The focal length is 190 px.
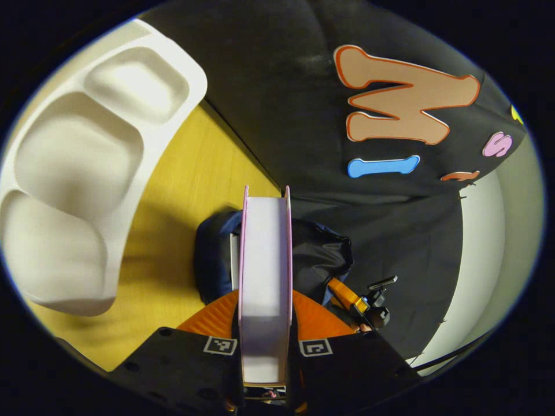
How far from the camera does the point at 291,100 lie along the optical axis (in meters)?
0.312

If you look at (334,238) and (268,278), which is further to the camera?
(334,238)

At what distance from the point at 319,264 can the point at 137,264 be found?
14.17 inches

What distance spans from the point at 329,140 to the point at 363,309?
48.2cm

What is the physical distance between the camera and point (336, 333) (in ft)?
0.235

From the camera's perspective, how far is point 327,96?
0.939ft

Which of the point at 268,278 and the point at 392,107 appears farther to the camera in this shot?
the point at 392,107

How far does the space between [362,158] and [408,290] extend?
1079 mm

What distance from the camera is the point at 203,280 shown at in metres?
0.292

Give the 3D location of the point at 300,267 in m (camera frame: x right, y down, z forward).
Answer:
(0.052, 0.151, 0.394)

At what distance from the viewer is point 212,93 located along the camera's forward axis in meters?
0.295

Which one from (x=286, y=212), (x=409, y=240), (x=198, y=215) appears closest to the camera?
(x=286, y=212)

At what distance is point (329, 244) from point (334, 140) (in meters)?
0.306

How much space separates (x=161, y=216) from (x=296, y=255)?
30.0 centimetres

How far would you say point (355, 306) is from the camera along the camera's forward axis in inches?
12.64

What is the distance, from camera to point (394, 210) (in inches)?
41.26

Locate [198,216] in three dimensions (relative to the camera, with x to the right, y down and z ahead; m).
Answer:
(-0.161, 0.020, 0.349)

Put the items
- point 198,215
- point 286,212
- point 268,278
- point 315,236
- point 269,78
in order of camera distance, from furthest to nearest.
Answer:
point 315,236 > point 198,215 > point 269,78 > point 286,212 > point 268,278

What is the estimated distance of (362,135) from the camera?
1.343ft

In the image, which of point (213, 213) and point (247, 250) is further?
point (213, 213)

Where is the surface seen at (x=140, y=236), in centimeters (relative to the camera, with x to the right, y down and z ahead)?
(-20.2, 4.6, 21.6)

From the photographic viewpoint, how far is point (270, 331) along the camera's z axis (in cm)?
9.1

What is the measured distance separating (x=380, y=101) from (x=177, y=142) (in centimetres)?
40.2
